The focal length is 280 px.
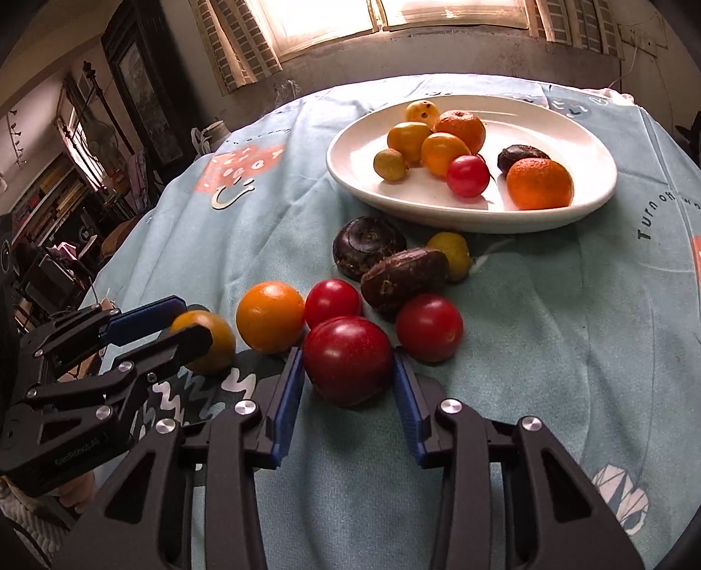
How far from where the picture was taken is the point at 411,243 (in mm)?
170

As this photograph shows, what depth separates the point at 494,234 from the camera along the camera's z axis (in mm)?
152

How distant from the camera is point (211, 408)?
0.132m

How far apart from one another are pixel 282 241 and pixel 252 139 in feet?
1.140

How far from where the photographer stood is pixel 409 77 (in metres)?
0.479

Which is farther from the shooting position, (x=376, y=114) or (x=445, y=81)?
(x=445, y=81)

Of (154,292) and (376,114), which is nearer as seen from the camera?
(154,292)

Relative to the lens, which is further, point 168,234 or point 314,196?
point 168,234

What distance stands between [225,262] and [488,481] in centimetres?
22.5

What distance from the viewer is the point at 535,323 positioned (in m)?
0.111

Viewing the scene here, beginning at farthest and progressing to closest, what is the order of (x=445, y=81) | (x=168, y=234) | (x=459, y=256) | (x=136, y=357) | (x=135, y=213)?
1. (x=135, y=213)
2. (x=445, y=81)
3. (x=168, y=234)
4. (x=459, y=256)
5. (x=136, y=357)

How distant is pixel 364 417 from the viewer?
11.1 centimetres

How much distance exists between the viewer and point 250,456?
6.3 centimetres

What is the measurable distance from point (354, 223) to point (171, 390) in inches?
6.52

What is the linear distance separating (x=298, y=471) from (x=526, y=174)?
0.195m

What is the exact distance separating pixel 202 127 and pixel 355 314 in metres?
1.704

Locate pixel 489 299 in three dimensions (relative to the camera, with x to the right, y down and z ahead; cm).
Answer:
(7.1, 0.8, 12.9)

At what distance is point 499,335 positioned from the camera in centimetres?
11.5

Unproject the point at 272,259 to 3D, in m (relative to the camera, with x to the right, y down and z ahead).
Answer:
(-0.058, -0.019, 0.199)

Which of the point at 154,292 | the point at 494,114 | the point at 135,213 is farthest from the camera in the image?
the point at 135,213

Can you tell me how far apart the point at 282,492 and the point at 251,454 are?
0.182 ft

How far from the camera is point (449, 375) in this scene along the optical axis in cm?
11.1

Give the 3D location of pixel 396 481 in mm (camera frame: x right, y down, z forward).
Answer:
(18, 78, 89)
